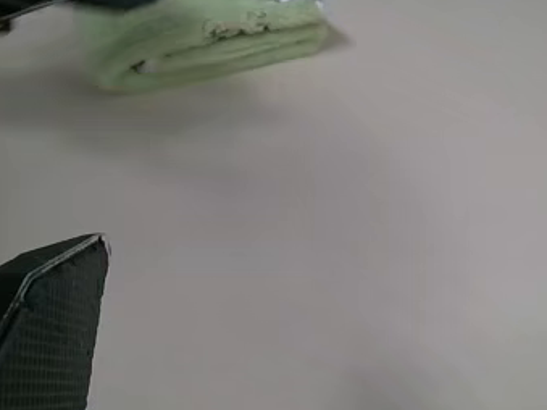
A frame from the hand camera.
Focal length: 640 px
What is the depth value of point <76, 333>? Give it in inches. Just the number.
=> 3.3
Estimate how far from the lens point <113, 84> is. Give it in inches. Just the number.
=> 16.4
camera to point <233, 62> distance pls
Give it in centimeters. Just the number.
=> 44.3
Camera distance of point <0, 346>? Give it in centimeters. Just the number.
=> 6.5
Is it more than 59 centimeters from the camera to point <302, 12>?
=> no
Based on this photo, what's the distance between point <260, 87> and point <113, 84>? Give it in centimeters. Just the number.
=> 9.6
